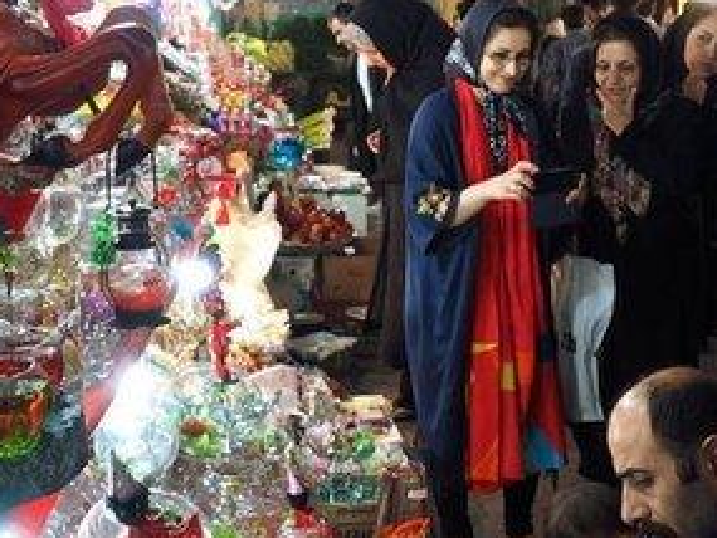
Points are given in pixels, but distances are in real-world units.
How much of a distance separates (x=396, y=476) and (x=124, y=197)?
822mm

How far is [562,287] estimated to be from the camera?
138 inches

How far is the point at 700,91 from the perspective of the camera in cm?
449

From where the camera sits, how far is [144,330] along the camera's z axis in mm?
1760

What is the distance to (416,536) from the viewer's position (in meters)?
2.15

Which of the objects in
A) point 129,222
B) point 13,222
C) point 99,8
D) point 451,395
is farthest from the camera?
point 451,395

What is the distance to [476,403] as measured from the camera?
3.29m

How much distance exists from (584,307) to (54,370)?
240 cm

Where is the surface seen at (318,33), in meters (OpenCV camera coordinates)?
(-0.38, -2.27, 11.84)

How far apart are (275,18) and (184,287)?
1053 cm

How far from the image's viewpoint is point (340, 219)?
5.53 meters

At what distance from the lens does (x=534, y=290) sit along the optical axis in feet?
10.9

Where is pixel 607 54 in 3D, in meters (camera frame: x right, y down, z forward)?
(0.73, -0.63, 3.54)

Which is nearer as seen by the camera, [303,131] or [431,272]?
[431,272]

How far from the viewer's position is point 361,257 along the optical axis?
6.37m

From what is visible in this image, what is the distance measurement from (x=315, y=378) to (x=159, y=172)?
679 mm

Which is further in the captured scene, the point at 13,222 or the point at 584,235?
the point at 584,235

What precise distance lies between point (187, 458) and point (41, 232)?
568 millimetres

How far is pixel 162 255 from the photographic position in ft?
6.80

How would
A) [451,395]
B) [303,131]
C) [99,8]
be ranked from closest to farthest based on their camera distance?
[99,8] < [451,395] < [303,131]

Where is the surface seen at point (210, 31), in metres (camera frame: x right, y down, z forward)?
(-0.64, -1.03, 5.35)

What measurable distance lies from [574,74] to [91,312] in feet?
9.01
